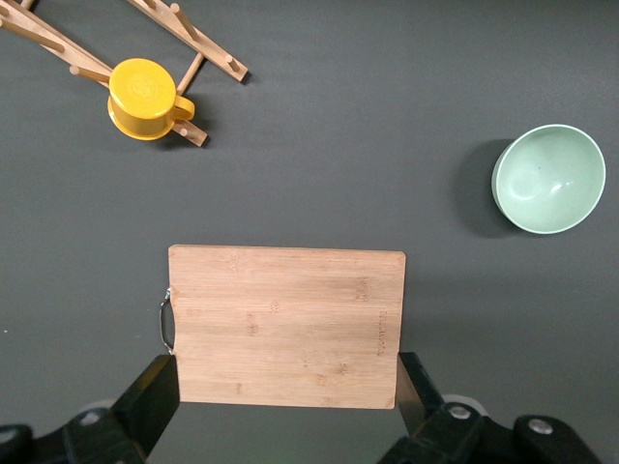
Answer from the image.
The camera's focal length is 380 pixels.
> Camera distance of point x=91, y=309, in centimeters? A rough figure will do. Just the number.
55
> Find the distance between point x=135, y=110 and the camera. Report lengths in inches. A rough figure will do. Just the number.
16
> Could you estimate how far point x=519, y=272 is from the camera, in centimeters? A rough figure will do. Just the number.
53
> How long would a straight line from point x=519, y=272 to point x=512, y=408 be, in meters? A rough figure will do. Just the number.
0.21
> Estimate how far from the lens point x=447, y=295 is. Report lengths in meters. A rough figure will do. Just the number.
0.54
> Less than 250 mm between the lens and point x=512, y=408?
No
